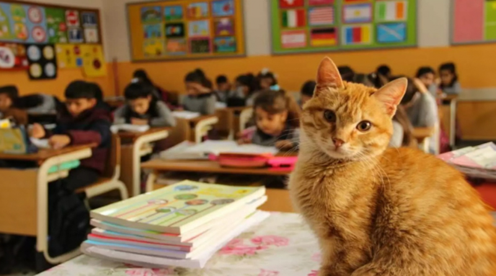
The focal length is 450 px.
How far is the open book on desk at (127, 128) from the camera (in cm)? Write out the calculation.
Endpoints: (110, 128), (149, 127)
True size ≈ 31.1 cm
Size in pixels = √((149 − 110)² + (128 − 127)²) = 39 px
Depth = focal length × true size / size in pixels = 450 × 31.1 / 39 = 358.8 cm
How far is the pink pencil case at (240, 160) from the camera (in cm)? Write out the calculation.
Endpoints: (208, 156), (270, 157)
True size ≈ 30.4 cm
Size in pixels = √((270 − 208)² + (157 − 156)²) = 62 px
Depth = focal length × true size / size in pixels = 450 × 30.4 / 62 = 220.6 cm
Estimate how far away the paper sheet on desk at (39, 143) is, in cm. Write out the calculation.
Endpoints: (29, 138), (50, 147)
True size ≈ 14.2 cm
Size in pixels = √((50 − 29)² + (147 − 138)²) = 23 px
Depth = focal length × true size / size in pixels = 450 × 14.2 / 23 = 277.8 cm
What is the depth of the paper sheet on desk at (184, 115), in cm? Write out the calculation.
Endpoints: (171, 112), (199, 116)
True size ≈ 28.1 cm
Size in pixels = √((199 − 171)² + (116 − 112)²) = 28 px
Depth = focal length × true size / size in pixels = 450 × 28.1 / 28 = 451.6 cm
